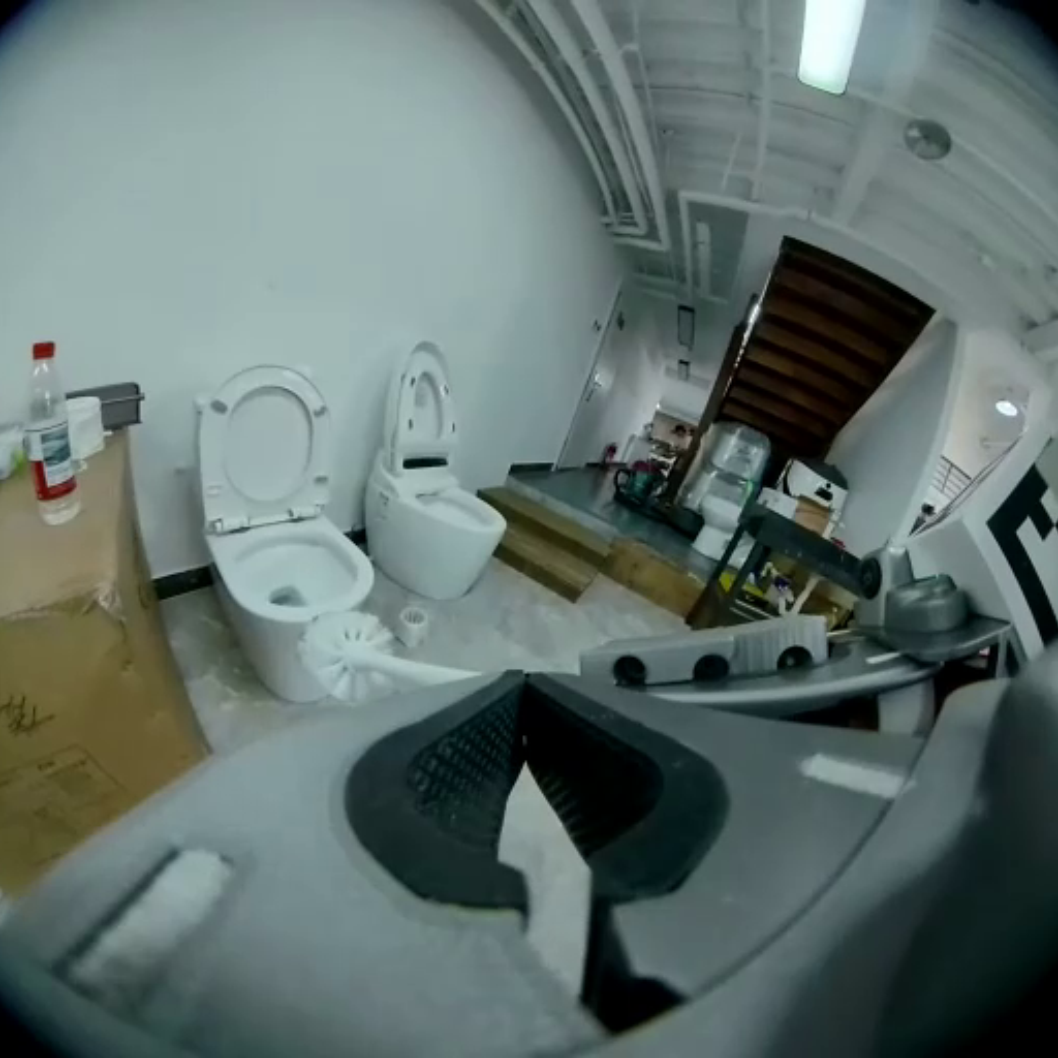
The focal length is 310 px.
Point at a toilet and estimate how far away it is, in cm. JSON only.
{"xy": [434, 534], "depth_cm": 114.6}
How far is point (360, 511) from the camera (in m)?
1.382
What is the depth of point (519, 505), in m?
2.145
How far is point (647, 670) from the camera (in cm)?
9.8
